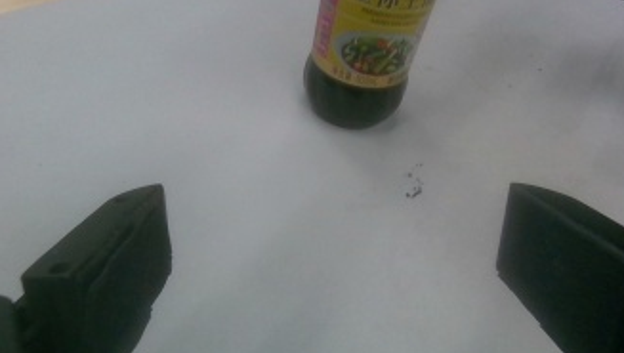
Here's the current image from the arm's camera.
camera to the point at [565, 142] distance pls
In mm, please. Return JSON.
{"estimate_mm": 295}
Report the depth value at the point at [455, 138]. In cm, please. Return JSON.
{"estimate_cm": 28}
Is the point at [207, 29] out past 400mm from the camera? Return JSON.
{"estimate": false}
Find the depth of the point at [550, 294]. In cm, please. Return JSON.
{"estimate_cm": 8}
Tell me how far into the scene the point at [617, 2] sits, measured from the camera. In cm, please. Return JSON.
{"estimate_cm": 48}
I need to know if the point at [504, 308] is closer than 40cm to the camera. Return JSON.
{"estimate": true}
